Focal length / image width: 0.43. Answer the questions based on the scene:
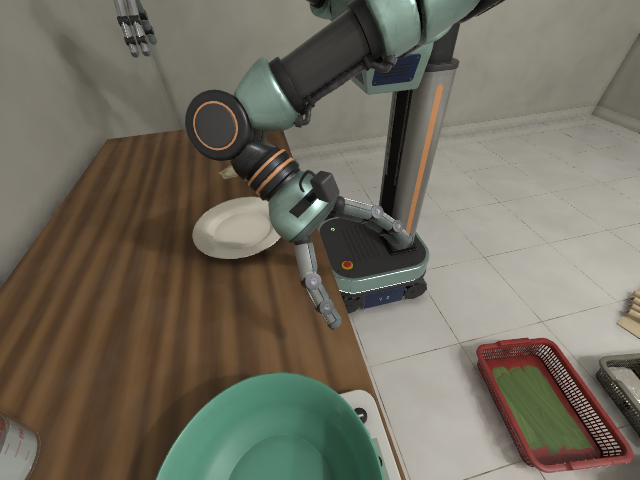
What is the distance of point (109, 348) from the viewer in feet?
1.448

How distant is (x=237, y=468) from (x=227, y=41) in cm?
216.1

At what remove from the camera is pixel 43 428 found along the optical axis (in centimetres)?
36.6

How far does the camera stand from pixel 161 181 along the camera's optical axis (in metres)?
0.793

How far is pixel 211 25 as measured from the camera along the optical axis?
5.669ft

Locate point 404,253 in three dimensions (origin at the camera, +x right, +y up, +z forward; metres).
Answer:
(0.368, -0.059, 1.252)

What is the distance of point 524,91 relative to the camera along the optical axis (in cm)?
250.7

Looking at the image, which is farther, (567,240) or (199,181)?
(567,240)

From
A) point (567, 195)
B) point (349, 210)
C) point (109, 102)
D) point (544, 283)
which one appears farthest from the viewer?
point (567, 195)

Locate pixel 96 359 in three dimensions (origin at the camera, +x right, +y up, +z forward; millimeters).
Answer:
(-334, -179, 429)

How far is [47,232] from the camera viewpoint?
0.652m

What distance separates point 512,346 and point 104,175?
1.508 metres

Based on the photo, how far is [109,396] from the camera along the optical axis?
390 mm

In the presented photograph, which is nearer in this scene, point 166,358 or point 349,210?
point 349,210

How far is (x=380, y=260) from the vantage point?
122.9cm

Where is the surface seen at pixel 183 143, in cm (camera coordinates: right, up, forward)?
(-45.9, 32.4, 96.5)

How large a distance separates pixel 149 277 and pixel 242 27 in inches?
72.93

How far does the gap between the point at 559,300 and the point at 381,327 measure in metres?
0.850

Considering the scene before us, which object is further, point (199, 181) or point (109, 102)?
point (109, 102)

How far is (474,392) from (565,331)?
1.735 feet

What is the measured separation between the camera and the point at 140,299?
506 millimetres

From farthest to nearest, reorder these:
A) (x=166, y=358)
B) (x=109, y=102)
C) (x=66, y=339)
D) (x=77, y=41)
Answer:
(x=109, y=102) > (x=77, y=41) > (x=66, y=339) > (x=166, y=358)

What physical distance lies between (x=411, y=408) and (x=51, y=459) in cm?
101.5
